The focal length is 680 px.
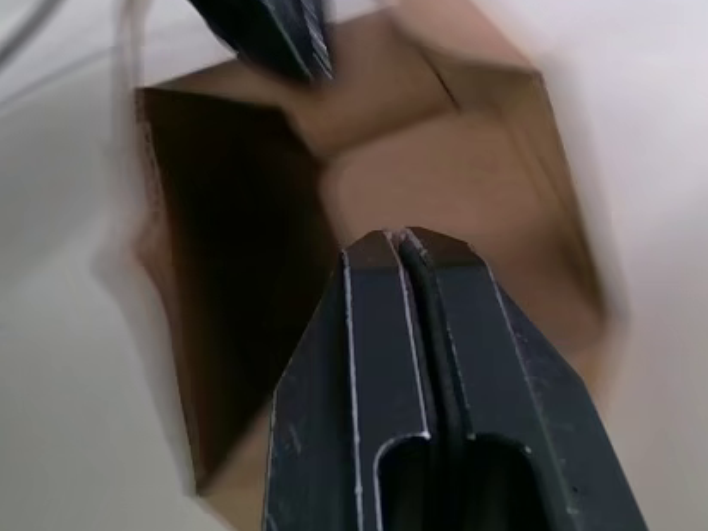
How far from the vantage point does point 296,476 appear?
0.192ft

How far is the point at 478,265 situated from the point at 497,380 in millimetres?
18

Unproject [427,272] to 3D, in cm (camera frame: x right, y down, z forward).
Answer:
(0.8, 0.1, 7.7)

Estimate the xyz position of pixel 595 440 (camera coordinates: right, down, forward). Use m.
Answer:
(0.022, 0.016, 0.063)

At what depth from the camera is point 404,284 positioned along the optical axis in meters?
0.075

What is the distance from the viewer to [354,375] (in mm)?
64

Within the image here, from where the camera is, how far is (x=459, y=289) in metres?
0.074

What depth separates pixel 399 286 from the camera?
0.244ft

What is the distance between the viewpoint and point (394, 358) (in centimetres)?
6.6

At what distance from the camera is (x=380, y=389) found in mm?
63

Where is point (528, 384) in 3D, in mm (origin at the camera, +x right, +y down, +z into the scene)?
(17, 11, 65)

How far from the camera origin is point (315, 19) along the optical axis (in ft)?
0.528

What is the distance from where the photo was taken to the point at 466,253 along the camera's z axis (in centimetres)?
8.2
